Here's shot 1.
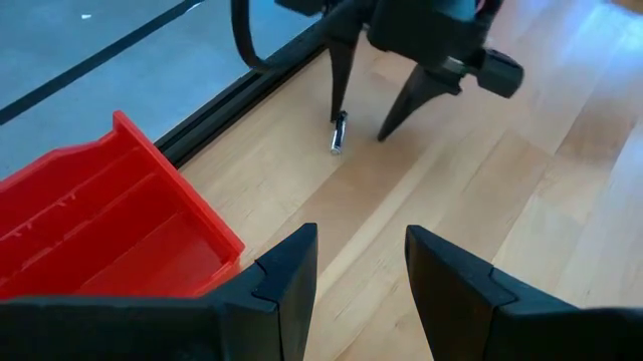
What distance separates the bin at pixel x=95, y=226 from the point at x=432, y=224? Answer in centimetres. About 23.6cm
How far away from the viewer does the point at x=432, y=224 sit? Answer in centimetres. About 26.0cm
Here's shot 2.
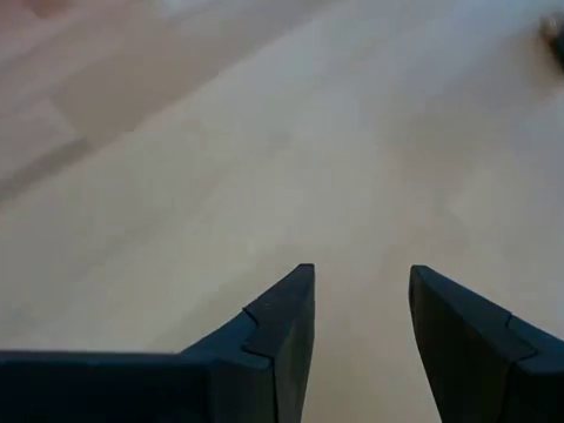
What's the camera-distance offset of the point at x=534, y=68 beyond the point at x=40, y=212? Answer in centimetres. About 4.0cm
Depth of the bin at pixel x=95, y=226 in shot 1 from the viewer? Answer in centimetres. About 19.9cm
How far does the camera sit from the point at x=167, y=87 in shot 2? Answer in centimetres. About 21.5cm
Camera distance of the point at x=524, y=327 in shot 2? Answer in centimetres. About 6.3cm
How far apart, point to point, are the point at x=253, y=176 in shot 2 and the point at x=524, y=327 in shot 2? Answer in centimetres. About 14.8cm
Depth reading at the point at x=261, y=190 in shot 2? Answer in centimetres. About 19.2cm
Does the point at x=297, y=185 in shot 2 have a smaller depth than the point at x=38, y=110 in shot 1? Yes
